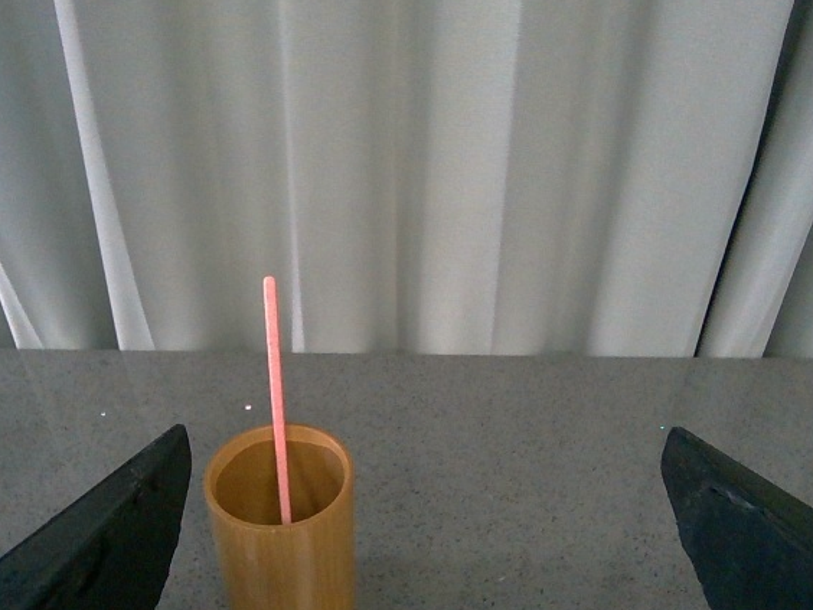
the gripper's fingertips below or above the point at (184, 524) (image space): Above.
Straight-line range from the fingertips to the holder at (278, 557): 0.218 metres.
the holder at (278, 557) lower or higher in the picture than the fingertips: Lower.
